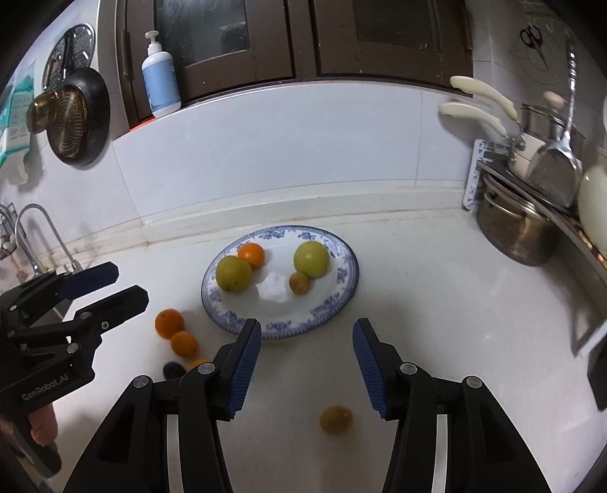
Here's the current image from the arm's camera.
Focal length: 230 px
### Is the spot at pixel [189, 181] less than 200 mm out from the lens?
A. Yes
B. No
B

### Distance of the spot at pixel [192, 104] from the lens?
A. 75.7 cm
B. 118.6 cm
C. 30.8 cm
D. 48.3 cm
C

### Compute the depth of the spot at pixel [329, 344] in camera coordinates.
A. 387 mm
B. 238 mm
B

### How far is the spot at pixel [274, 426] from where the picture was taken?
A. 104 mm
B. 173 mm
B

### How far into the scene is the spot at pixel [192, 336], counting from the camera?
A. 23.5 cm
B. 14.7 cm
A

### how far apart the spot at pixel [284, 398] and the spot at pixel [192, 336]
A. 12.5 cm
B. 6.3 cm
A

